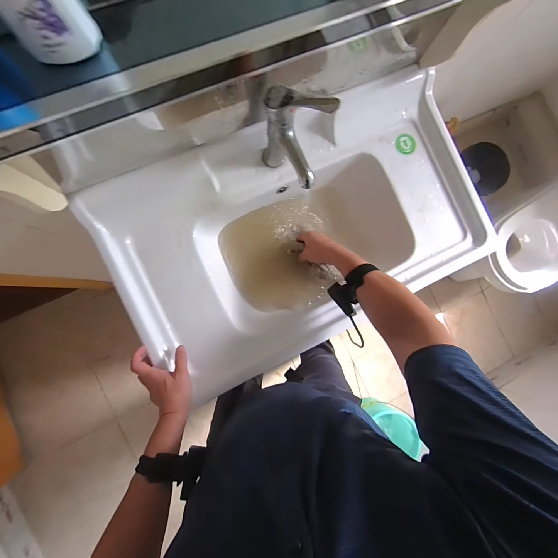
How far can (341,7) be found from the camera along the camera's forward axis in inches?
10.63

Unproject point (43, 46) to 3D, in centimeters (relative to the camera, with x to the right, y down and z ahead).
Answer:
(-19.0, -18.8, 20.9)

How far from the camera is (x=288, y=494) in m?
0.242

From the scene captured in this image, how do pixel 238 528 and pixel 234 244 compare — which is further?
pixel 234 244

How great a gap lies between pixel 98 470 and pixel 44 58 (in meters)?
1.613

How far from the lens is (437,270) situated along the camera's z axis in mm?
597

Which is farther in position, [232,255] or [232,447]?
[232,255]

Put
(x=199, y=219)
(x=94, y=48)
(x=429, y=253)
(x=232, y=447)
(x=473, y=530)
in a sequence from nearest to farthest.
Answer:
(x=473, y=530)
(x=94, y=48)
(x=232, y=447)
(x=199, y=219)
(x=429, y=253)

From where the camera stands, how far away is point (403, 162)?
635 millimetres

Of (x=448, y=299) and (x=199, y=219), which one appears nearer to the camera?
(x=199, y=219)

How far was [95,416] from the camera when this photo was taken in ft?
4.164

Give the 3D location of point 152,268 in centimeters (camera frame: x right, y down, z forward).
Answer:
(-26.6, -2.2, 54.4)

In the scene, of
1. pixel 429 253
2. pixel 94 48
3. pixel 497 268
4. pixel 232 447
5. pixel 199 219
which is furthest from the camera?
pixel 497 268

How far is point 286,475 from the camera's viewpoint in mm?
263

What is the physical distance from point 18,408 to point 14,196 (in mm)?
1363

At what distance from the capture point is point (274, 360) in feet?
1.757

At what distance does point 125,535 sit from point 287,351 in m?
0.354

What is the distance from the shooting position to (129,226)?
52.6 centimetres

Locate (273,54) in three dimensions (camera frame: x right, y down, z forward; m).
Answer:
(-0.006, -0.238, 0.274)

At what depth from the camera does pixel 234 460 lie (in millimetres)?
306

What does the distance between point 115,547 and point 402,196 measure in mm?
820

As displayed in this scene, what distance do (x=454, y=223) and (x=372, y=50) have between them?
18.14 inches

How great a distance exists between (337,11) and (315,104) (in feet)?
0.363
